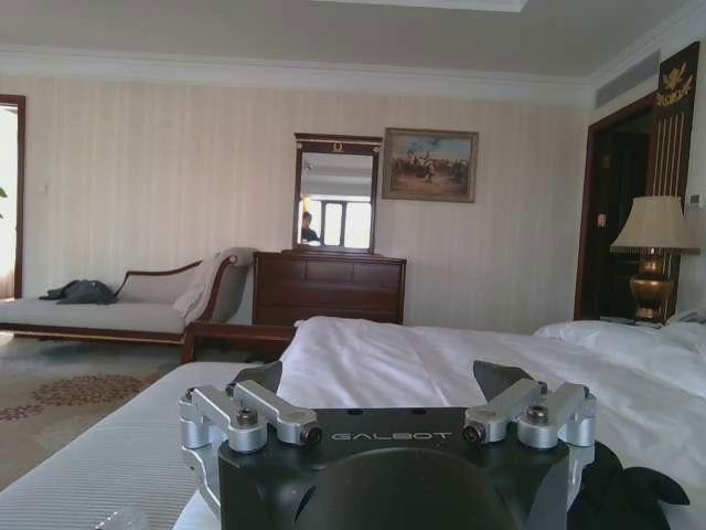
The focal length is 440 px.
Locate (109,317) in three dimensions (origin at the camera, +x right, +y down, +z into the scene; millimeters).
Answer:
(-1760, 331, 3095)

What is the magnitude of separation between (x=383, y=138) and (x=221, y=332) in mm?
2457

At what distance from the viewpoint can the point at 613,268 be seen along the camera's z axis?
365.4cm

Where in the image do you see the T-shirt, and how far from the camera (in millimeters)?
(634, 493), 496 millimeters

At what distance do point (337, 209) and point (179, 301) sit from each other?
1485 millimetres

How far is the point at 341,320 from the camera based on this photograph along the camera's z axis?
179.4 cm

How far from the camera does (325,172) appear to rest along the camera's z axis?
3.73 m

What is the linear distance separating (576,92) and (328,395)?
3.94 meters

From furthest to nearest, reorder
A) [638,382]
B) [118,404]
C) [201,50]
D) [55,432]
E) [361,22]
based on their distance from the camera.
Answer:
[201,50]
[361,22]
[118,404]
[55,432]
[638,382]

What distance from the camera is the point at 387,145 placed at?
12.351 ft

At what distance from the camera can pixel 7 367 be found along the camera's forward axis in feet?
9.69

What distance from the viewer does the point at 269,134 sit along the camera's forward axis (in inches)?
147.98

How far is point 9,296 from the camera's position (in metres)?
4.12

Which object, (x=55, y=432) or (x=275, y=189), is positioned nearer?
(x=55, y=432)

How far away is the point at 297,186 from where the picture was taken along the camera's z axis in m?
3.71

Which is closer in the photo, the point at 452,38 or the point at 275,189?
the point at 452,38

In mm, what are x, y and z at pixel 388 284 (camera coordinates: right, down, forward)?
(258, 100, 3355)

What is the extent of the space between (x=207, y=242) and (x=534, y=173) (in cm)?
292.3
